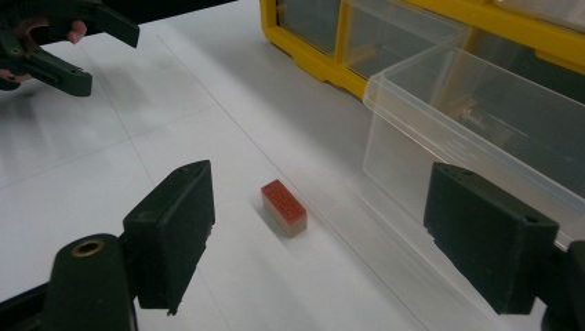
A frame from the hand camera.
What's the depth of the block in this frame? The block sits about 0.20 m away.
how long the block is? 0.04 m end to end.
